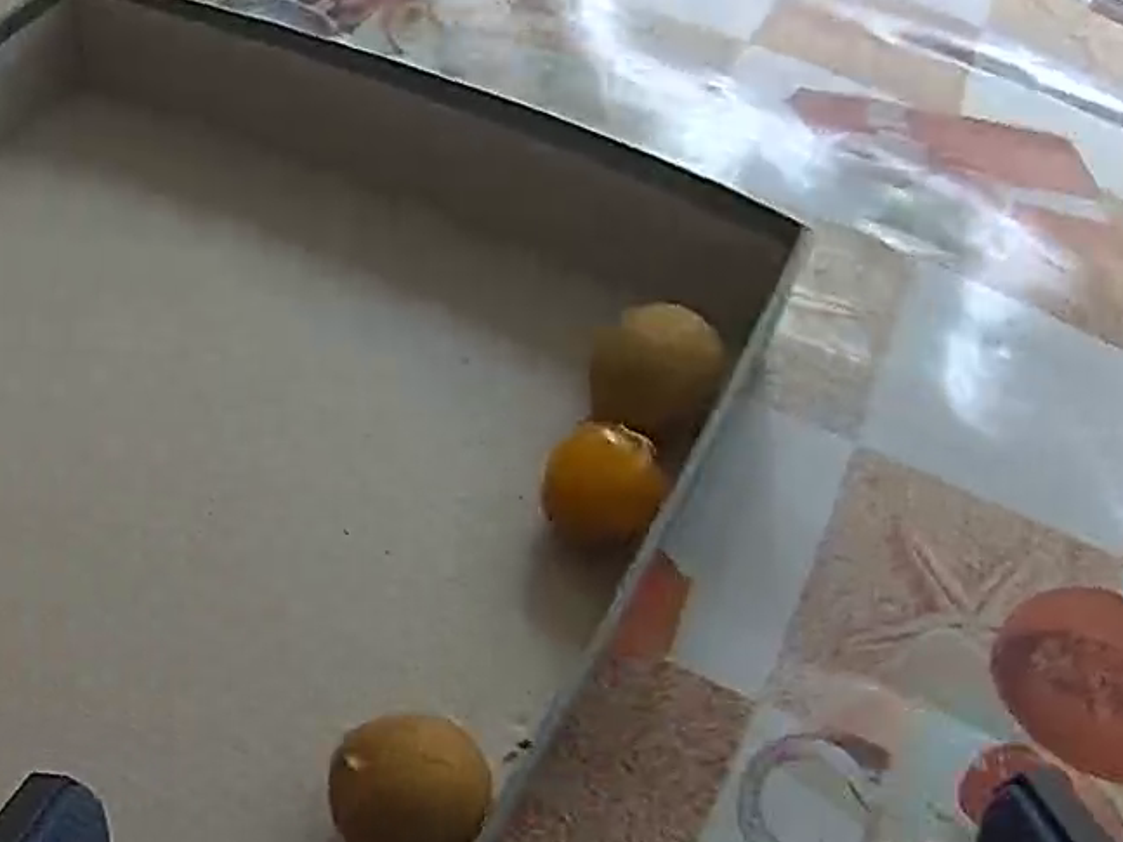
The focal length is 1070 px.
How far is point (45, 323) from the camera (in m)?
0.22
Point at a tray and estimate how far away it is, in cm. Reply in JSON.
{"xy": [165, 344], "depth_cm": 22.1}
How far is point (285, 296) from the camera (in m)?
0.23
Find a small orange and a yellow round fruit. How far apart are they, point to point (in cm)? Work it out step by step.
Small orange: at (599, 493), depth ≈ 19.0 cm
Yellow round fruit: at (407, 783), depth ≈ 15.0 cm
Gap in the image plane ≈ 5.1 cm
Depth gap = 19.0 - 15.0 = 4.0 cm
Straight-line distance = √(gap in the image plane² + depth gap²) = √(5.1² + 4.0²) = 6.5 cm
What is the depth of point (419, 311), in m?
0.23
